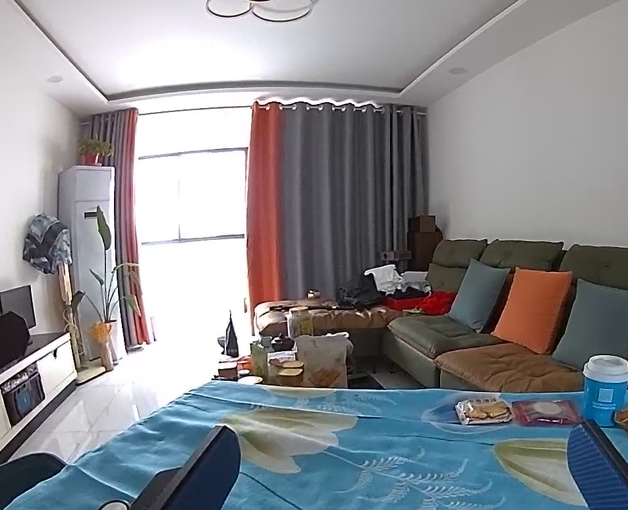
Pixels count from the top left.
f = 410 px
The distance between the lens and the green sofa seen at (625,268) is 1.4 metres.
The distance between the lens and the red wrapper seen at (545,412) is 0.4 metres.
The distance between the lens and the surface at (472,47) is 2.5 metres.
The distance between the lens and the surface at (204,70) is 3.1 metres.
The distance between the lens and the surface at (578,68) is 1.9 metres.
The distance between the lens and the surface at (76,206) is 3.1 metres.
